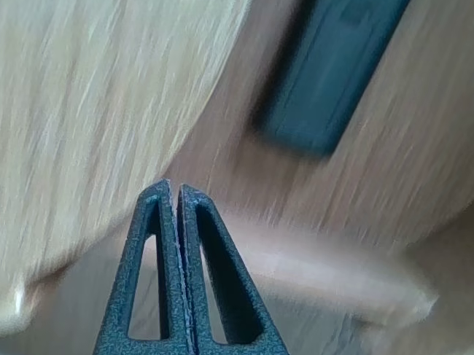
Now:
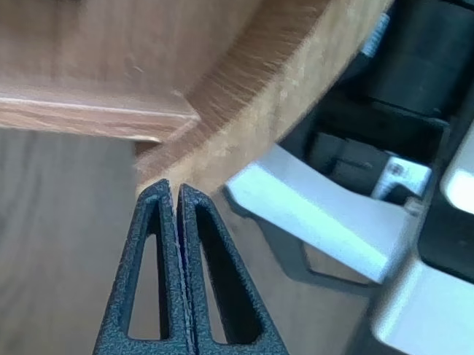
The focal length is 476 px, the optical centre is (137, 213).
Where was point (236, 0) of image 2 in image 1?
[469, 180]
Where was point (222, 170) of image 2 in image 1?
out of view
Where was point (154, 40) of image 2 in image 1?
[378, 204]
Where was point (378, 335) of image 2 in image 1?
out of view
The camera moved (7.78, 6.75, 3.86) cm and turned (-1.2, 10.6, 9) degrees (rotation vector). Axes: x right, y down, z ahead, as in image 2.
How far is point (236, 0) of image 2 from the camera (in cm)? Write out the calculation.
In image 1: (469, 180)
Lens distortion: small
Corrected for the turn = (469, 180) rotated by (1.2, -10.6, -9) degrees = (344, 134)
Disparity in y = 134 − 0 = 134 px
Pixels from centre = 134 − 213 = -79 px
Depth = (focal length × move down − pixels from centre × move ahead) ÷ disparity = (476 × 6.75 − (-79) × 3.86) ÷ 134 = (3213 − (-304.94)) ÷ 134 = 3517.94 ÷ 134 = 26.3 cm
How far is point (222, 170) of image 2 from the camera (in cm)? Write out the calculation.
In image 1: out of view, so can't triangulate
Depth ≈ 18.9 cm
